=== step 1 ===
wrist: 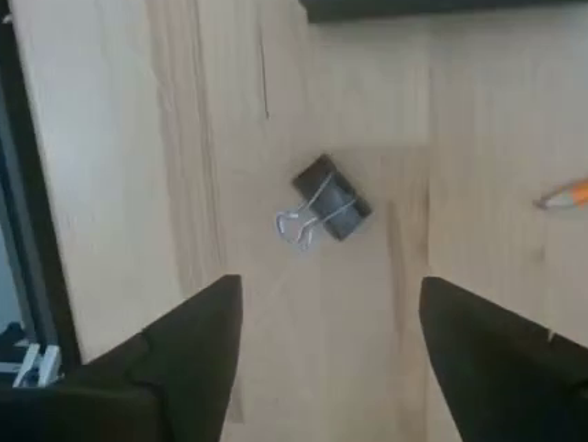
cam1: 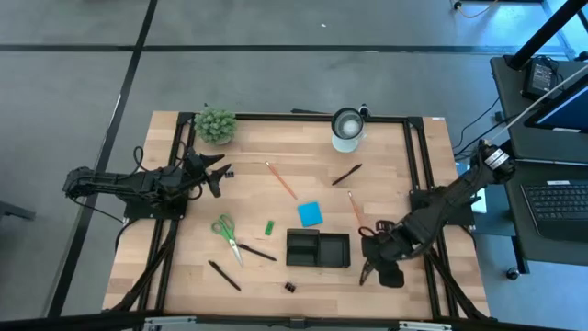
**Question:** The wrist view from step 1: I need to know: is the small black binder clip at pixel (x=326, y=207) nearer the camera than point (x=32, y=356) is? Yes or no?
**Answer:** Yes

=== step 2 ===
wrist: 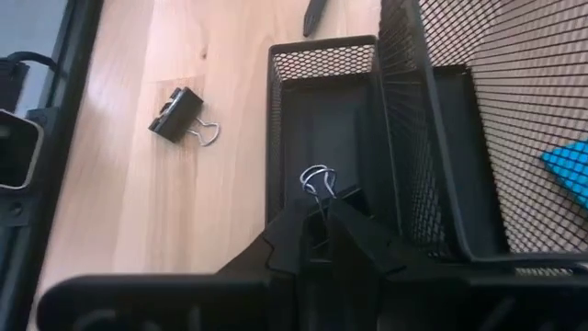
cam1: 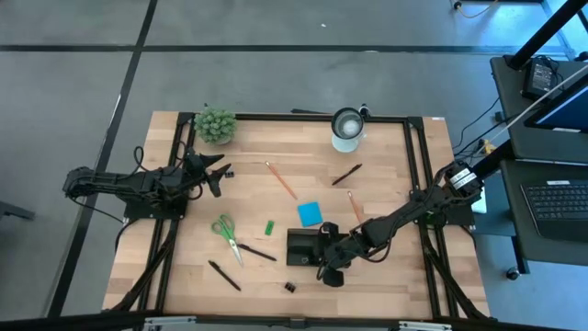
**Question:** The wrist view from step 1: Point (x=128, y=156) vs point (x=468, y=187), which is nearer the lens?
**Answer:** Point (x=468, y=187)

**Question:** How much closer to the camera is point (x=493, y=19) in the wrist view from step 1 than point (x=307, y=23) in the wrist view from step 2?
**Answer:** 26 mm

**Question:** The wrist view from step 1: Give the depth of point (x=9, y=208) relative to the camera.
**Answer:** Approximately 220 mm

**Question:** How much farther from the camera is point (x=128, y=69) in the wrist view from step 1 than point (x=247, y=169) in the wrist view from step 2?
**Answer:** 30 mm

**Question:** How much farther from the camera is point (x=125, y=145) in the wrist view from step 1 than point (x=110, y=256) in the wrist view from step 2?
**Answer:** 42 mm

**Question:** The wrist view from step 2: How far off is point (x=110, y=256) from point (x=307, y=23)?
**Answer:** Approximately 184 mm

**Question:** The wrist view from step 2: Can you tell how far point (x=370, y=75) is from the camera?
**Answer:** Approximately 171 mm

